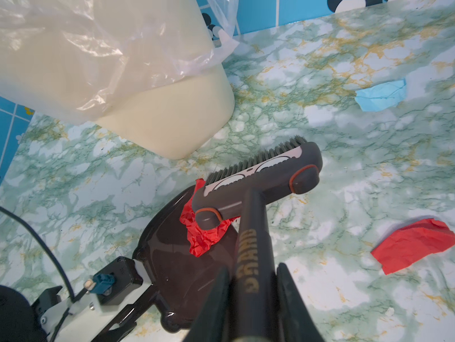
Suppose a bug flipped the camera feed horizontally. Would the light blue scrap seen at (381, 96) then show up to the right or left of the crumpled red paper scrap seen at (206, 237)? Answer: left
Scanning the image column by column from left to right, which do you reach first, the light blue scrap seen at (381, 96) or the crumpled red paper scrap seen at (206, 237)? Answer: the crumpled red paper scrap
